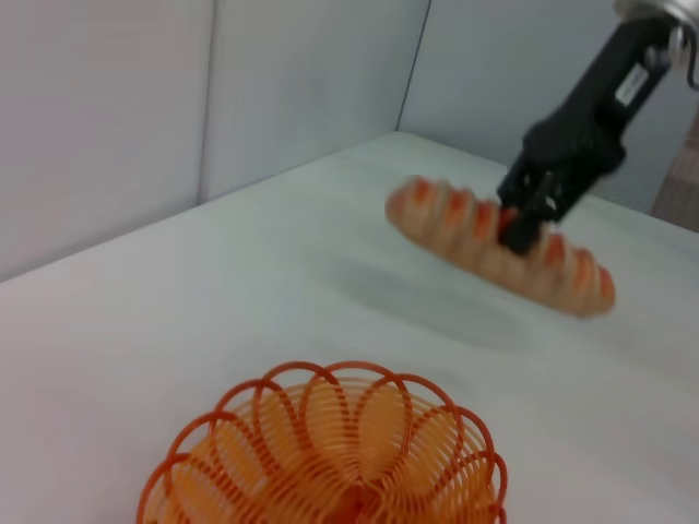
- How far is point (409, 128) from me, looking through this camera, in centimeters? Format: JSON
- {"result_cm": 86.2}
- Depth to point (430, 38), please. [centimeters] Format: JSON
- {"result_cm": 80.8}
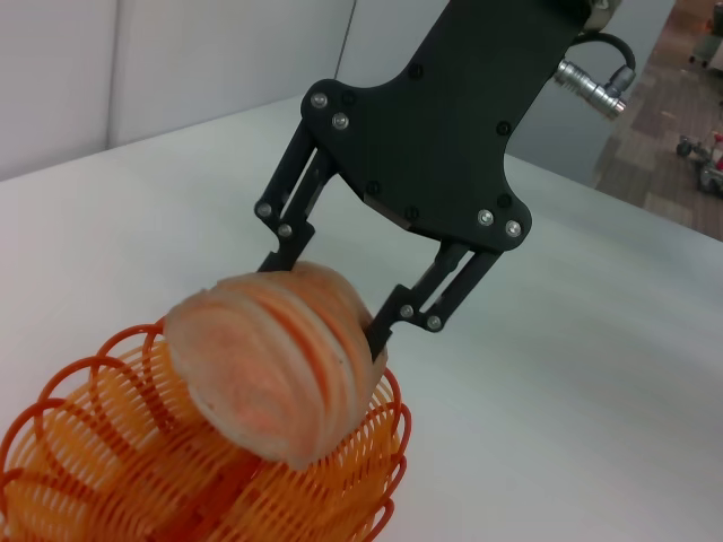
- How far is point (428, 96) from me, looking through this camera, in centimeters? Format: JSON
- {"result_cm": 18.6}
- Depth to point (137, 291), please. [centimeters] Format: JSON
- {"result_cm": 39.3}
